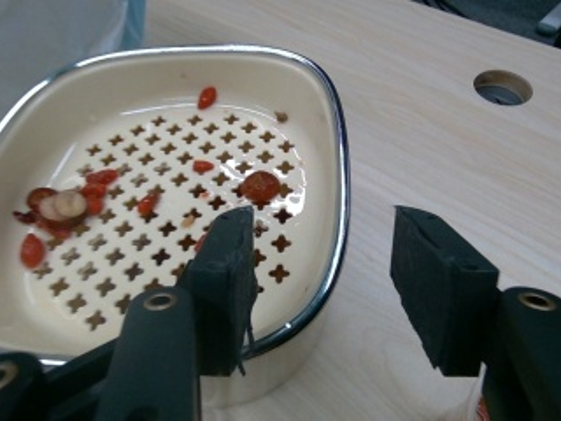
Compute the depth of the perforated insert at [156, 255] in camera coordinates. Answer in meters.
Approximately 0.23 meters
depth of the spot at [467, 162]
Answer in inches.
Approximately 11 inches
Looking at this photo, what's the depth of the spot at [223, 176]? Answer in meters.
Approximately 0.25 meters
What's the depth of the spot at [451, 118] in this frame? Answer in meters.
Approximately 0.32 meters
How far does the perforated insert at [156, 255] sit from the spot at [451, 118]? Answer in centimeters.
Approximately 26 centimeters
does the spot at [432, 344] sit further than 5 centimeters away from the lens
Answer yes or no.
Yes
